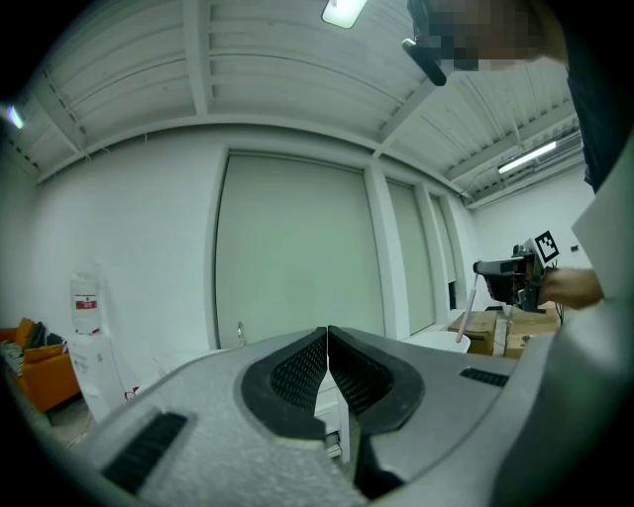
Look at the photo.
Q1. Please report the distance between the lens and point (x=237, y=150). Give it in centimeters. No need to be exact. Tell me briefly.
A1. The z-distance from the camera to point (x=237, y=150) is 121 centimeters.

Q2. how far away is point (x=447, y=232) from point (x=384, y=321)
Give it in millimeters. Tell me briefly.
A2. The segment joining point (x=384, y=321) and point (x=447, y=232) has a length of 2182 millimeters.

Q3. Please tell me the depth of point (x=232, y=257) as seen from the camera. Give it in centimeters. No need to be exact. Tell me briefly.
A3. The distance between the lens and point (x=232, y=257) is 108 centimeters.

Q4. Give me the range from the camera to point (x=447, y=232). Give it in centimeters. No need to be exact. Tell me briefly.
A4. Looking through the camera, point (x=447, y=232) is about 227 centimeters away.

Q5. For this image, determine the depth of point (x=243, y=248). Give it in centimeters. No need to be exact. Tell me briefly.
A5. The camera is separated from point (x=243, y=248) by 113 centimeters.

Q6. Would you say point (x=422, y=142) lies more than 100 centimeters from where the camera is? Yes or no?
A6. Yes.

